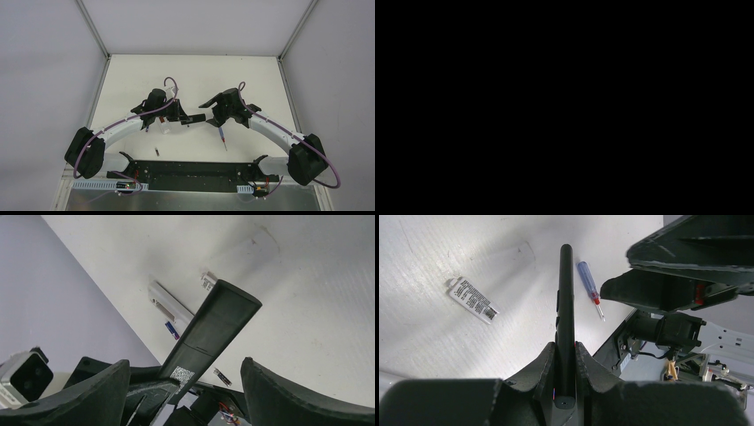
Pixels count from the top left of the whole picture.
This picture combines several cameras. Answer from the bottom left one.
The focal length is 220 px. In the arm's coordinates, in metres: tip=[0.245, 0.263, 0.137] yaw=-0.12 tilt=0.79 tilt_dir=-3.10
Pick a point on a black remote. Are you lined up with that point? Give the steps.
Black remote: pixel (210, 329)
Going straight down, the gripper lands at: (229, 321)
Error right in the image ≈ -0.009 m
Error up in the image ≈ -0.009 m
Image right, in the arm's axes = (cos(yaw), sin(yaw)) = (cos(-0.12), sin(-0.12)) = (0.993, -0.120)
Image up, in the arm's axes = (-sin(yaw), cos(yaw)) = (0.120, 0.993)
Move = error right * image right + error up * image up = -0.009 * (0.993, -0.120) + (-0.009) * (0.120, 0.993) = (-0.010, -0.008) m
Goal = tip + move = (0.245, 0.263) + (-0.010, -0.008) = (0.235, 0.255) m
Distance to move = sqrt((-0.010)^2 + (-0.008)^2) = 0.013 m
Lined up (within 0.02 m)? 0.013 < 0.02, so yes
